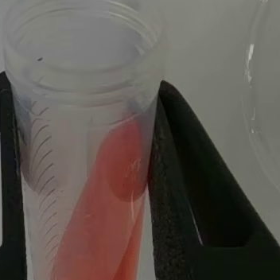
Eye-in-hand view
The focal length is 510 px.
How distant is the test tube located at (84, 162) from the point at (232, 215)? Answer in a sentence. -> I get 37 mm.
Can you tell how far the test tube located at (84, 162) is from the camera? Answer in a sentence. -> I'd say 115 mm.
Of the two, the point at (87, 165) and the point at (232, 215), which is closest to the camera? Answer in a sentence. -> The point at (232, 215) is nearer the lens.
